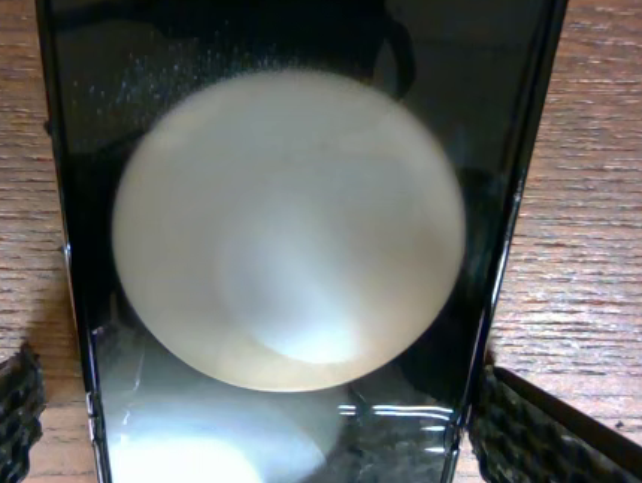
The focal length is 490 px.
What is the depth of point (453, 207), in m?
0.080
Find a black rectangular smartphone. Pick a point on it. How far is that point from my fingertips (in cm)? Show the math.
Where the fingertips would meet: pixel (260, 389), depth ≈ 9.5 cm
Black rectangular smartphone: pixel (432, 23), depth ≈ 7.1 cm
Ahead = object depth - fingertip depth = 7.1 - 9.5 = -2.4 cm
Right of the fingertips ≈ 2.5 cm
Down from the fingertips ≈ -6.2 cm
Distance = sqrt(ahead^2 + right^2 + down^2) = sqrt((-2.4)^2 + 2.5^2 + (-6.2)^2) = 7.1 cm
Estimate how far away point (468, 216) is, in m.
0.082
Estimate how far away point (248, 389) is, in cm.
9.4
